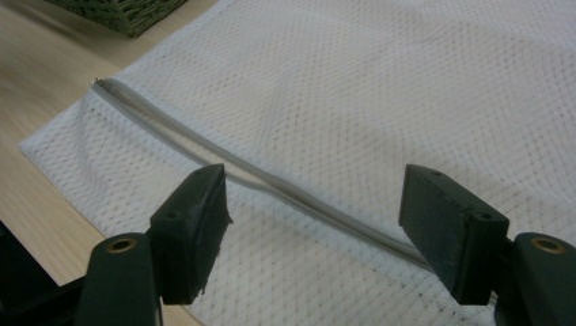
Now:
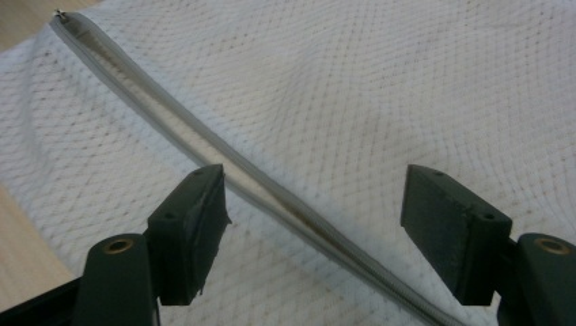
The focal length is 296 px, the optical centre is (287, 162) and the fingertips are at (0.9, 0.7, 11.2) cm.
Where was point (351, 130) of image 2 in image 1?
[320, 130]
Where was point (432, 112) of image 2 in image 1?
[381, 109]
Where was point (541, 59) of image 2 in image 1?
[458, 60]
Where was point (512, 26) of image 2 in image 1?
[434, 40]
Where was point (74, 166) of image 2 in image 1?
[121, 184]
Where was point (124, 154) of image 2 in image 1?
[156, 171]
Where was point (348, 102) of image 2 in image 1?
[316, 111]
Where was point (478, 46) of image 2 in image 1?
[411, 58]
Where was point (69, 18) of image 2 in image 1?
[104, 82]
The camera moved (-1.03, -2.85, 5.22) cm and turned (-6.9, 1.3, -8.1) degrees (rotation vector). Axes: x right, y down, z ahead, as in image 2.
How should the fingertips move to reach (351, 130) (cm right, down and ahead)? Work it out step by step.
Same point in image 1: (320, 130)
Lens distortion: small
With the camera's turn undone = (320, 130) rotated by (6.9, -1.3, 8.1) degrees = (321, 98)
Disparity in y = 98 − 130 = -32 px
Pixels from centre = 98 − 162 = -64 px
Depth = (focal length × move down − pixels from centre × move ahead) ÷ disparity = (296 × (-2.85) − (-64) × 5.22) ÷ (-32) = (-843.6 − (-334.08)) ÷ (-32) = -509.52 ÷ (-32) = 15.9 cm
Right of the camera = (x − centre x) × depth ÷ focal length = (351 − 287) × 15.9 ÷ 296 = 3.4 cm
Down from the camera = (y − centre y) × depth ÷ focal length = (130 − 162) × 15.9 ÷ 296 = -1.7 cm
From the fingertips = (right, down, depth) − fingertips = (3.4, -1.7, 15.9) − (0.9, 0.7, 11.2) = (2.5, -2.4, 4.7) cm
If I closed now, would that point be between the fingertips? no
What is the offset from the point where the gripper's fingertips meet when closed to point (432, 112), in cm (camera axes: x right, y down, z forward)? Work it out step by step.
Same point in image 1: (381, 109)
Lens distortion: small
With the camera's turn undone = (381, 109) rotated by (6.9, -1.3, 8.1) degrees = (385, 86)
Disparity in x = 385 − 432 = -47 px
Pixels from centre = 385 − 287 = 98 px
Depth = (focal length × move right − pixels from centre × move ahead) ÷ disparity = (296 × (-1.03) − 98 × 5.22) ÷ (-47) = (-304.88 − 511.56) ÷ (-47) = -816.44 ÷ (-47) = 17.4 cm
Right of the camera = (x − centre x) × depth ÷ focal length = (432 − 287) × 17.4 ÷ 296 = 8.5 cm
Down from the camera = (y − centre y) × depth ÷ focal length = (112 − 162) × 17.4 ÷ 296 = -2.9 cm
From the fingertips = (right, down, depth) − fingertips = (8.5, -2.9, 17.4) − (0.9, 0.7, 11.2) = (7.6, -3.6, 6.2) cm
If I closed now, would that point be between the fingertips? no
